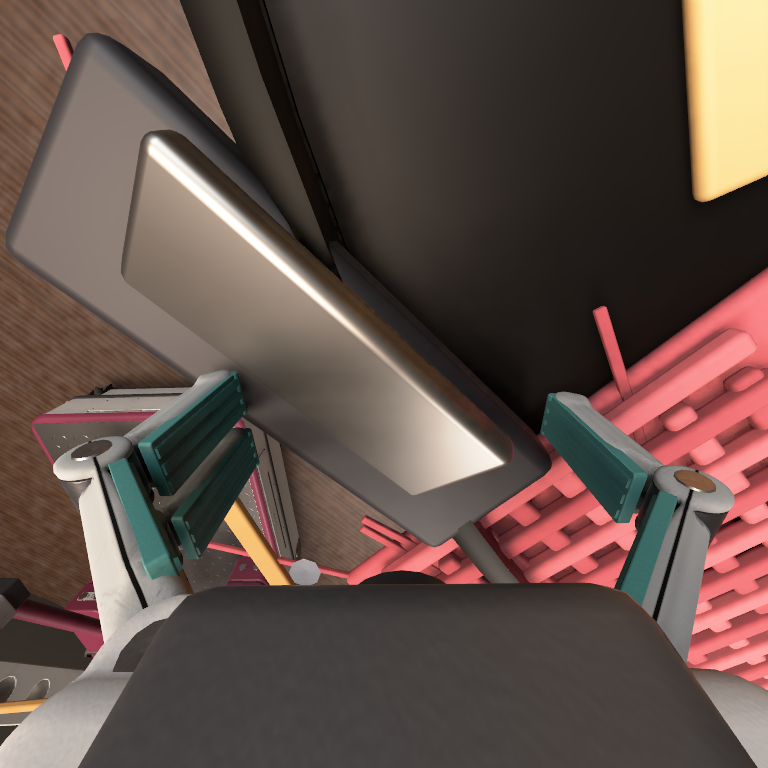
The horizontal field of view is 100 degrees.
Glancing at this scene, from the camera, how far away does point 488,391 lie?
143 mm

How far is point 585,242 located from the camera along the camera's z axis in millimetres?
133

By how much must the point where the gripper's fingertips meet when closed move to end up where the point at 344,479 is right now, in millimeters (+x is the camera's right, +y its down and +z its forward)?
(-22, 31, 15)

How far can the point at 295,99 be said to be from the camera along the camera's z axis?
0.115 meters

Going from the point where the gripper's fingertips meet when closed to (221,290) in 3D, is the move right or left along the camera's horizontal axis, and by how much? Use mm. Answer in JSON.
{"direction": "left", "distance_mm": 56}

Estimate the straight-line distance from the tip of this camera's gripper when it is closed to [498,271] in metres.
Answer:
0.077

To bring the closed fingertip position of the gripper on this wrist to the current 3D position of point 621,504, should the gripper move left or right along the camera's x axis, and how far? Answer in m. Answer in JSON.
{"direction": "right", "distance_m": 0.061}

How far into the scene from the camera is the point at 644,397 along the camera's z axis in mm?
142

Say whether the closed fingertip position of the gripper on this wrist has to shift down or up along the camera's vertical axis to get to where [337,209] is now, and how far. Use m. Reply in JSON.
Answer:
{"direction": "up", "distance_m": 0.084}

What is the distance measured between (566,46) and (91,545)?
191 mm

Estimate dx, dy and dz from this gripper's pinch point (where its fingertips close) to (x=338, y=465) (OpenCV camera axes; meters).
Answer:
(-0.025, 0.023, 0.011)

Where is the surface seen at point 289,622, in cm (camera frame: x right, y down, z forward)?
(-0.6, 1.4, 1.9)

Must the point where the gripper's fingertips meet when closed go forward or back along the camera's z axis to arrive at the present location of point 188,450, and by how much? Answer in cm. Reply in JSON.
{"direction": "back", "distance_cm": 3.8}

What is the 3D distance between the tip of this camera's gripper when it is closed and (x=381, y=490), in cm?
4.1

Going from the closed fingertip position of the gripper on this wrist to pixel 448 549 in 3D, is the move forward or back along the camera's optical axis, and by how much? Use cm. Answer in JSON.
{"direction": "forward", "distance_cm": 4.9}

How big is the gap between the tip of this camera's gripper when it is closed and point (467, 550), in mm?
94

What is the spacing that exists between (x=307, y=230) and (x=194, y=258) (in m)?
0.035

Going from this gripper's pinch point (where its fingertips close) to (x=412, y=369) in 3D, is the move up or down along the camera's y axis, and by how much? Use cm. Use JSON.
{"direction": "up", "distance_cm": 1.8}

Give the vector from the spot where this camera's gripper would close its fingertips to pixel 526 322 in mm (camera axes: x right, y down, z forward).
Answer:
(61, -41, 16)
